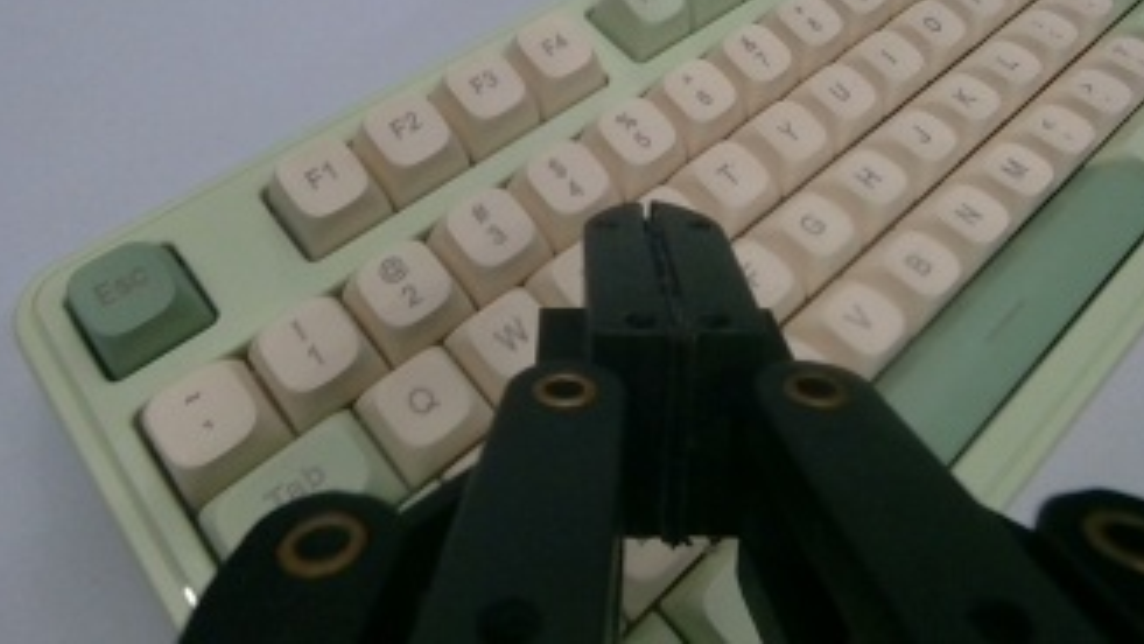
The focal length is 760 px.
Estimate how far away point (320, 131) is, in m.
0.160
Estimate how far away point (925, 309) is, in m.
0.144
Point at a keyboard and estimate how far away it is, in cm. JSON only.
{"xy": [949, 68], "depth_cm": 18.9}
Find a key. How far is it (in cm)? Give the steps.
Position in the image: (208, 421)
Endpoints: (180, 382), (241, 471)
Span in pixels = sqrt((241 - 180)**2 + (471 - 382)**2) = 108 px
Real span ~ 1.7 cm
Depth = focal length * real span / span in pixels = 760 * 1.7 / 108 = 12.0 cm
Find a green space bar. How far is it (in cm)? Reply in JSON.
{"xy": [977, 351], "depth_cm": 14.0}
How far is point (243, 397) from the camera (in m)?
0.121
